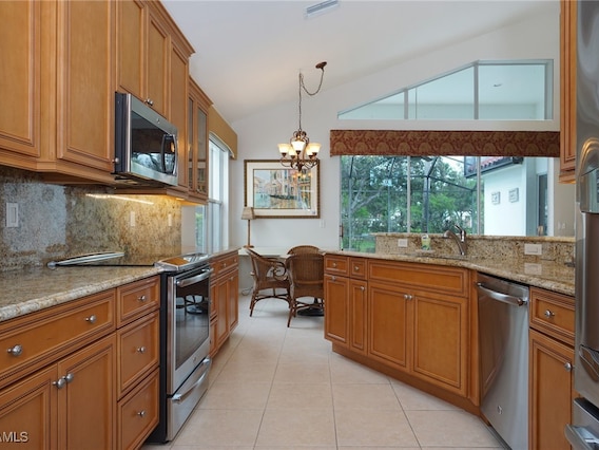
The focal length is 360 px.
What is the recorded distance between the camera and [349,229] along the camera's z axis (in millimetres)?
5891

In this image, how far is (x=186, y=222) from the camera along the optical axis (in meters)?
3.88

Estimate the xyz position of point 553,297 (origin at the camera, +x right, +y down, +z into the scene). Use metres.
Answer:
(1.01, 0.29, 1.45)

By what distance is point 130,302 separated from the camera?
152cm

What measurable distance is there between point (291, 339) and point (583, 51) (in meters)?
3.15

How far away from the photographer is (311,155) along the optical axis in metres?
4.43

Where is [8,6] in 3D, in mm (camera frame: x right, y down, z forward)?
(-987, -740, 1201)

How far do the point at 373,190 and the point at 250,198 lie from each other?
6.65 feet

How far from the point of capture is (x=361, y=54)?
15.9ft

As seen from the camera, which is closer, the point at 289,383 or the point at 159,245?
the point at 289,383

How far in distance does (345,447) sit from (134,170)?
69.9 inches

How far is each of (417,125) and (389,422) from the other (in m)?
4.84

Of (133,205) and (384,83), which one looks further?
(384,83)

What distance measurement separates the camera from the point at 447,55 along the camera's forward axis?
578 cm

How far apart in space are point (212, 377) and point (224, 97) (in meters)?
3.32

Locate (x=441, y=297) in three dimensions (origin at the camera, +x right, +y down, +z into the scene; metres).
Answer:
(0.89, 0.45, 2.27)

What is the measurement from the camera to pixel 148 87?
210cm

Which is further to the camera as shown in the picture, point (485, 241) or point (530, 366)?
point (485, 241)

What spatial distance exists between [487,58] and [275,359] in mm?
5611

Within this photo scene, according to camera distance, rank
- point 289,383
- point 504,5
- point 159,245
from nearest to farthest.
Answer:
point 289,383 → point 159,245 → point 504,5

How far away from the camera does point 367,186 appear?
5.92 meters

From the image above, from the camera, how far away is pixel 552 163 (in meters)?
5.74

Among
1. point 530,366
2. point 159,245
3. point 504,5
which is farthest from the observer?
point 504,5
